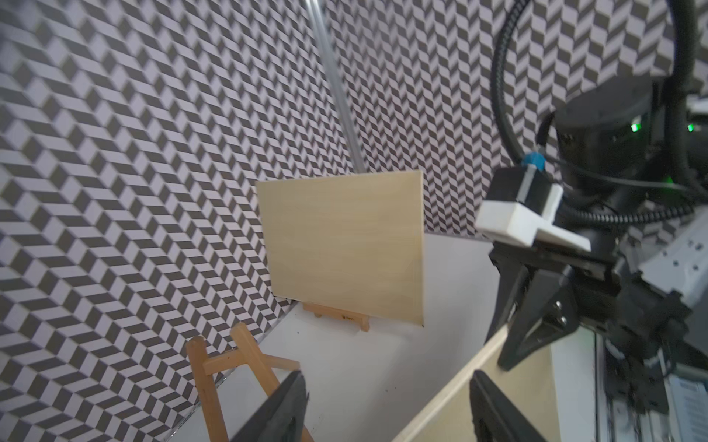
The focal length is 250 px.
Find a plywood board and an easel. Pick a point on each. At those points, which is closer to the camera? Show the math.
Plywood board: at (343, 226), depth ≈ 46.5 cm
Easel: at (249, 355), depth ≈ 32.6 cm
Depths: 32.6 < 46.5
Answer: easel
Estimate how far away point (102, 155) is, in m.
0.399
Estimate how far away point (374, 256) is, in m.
0.449
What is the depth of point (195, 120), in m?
0.497
